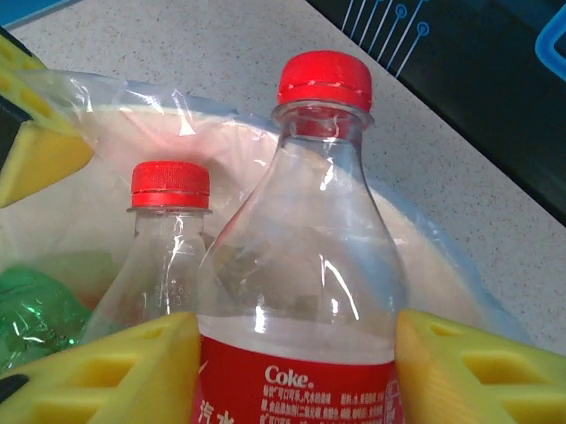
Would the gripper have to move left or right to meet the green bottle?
Left

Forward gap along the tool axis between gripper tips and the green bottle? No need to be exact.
0.07 m

